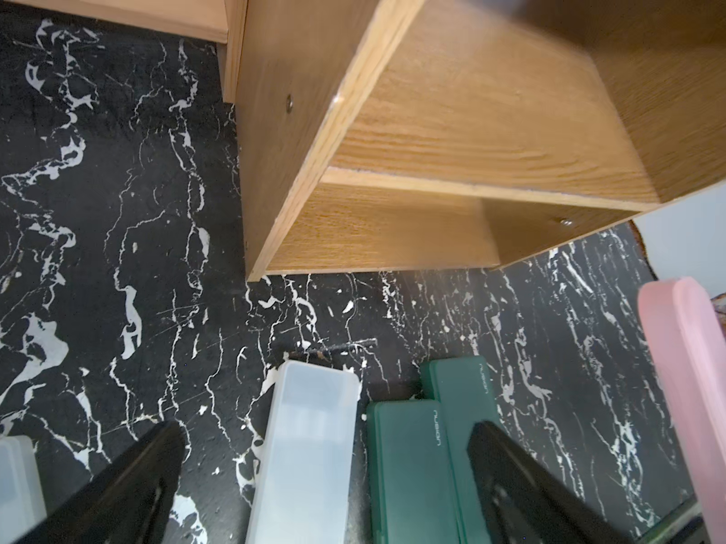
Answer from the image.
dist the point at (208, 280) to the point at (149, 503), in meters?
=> Roughly 0.202 meters in a straight line.
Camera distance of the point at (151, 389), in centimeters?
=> 21.4 centimeters.
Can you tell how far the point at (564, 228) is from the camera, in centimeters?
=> Maybe 34.2 centimeters.
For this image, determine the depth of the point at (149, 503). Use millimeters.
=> I'd say 76 millimeters.
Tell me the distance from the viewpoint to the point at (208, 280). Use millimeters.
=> 255 millimeters, roughly.
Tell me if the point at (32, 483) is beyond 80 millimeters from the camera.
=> yes
